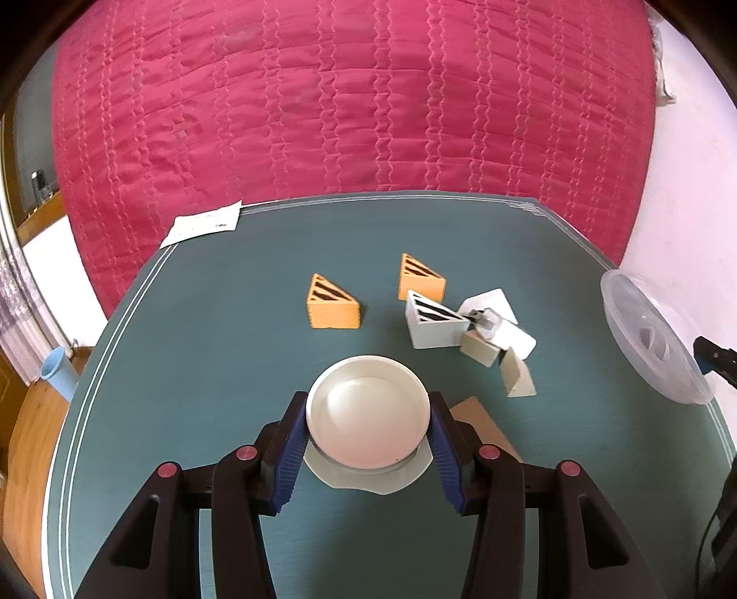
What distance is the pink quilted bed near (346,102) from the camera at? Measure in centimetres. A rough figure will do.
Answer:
Somewhere near 40cm.
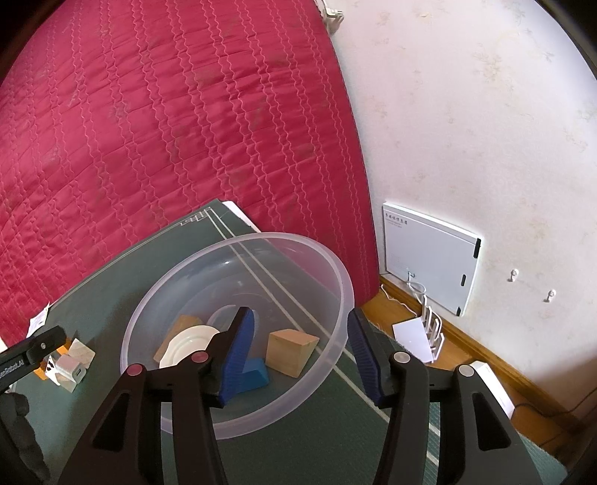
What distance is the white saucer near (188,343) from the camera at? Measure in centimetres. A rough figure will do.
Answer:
Somewhere near 17cm.
